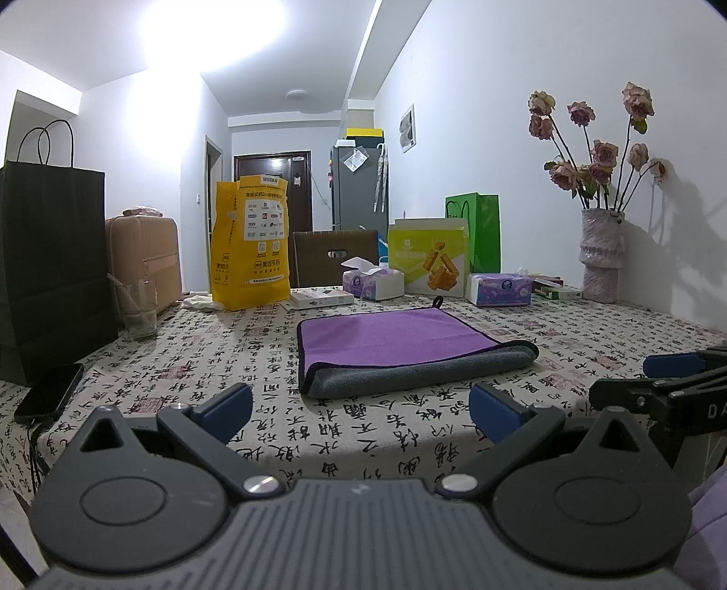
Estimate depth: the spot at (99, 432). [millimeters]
About 68 mm
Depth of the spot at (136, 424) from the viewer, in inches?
About 3.1 in
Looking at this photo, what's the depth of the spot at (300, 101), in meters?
About 3.936 m
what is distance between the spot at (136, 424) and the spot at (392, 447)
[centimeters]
About 21.9 cm
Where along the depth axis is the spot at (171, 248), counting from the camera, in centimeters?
About 77.7 cm
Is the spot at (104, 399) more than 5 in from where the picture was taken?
Yes
